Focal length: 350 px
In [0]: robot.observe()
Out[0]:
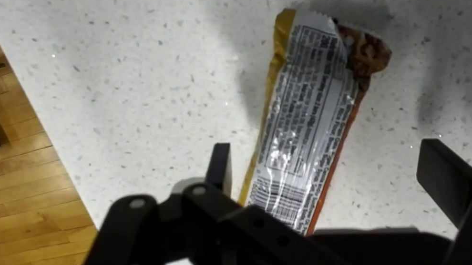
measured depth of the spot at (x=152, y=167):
22 centimetres
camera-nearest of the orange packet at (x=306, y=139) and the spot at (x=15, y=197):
the orange packet at (x=306, y=139)
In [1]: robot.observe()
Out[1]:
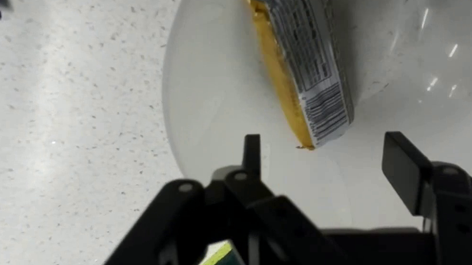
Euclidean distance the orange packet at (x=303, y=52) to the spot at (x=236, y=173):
9 centimetres
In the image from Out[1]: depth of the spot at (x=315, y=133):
21 centimetres
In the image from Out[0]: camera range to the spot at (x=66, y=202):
147 centimetres
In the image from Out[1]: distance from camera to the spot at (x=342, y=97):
21 centimetres
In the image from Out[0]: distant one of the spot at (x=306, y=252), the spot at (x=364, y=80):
the spot at (x=364, y=80)
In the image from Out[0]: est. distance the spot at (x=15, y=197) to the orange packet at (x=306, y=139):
167 centimetres
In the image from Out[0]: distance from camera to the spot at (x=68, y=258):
159 centimetres
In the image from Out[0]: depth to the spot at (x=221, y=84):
19 centimetres
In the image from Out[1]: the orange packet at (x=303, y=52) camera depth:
18 centimetres
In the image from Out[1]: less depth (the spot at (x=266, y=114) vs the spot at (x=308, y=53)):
the spot at (x=308, y=53)
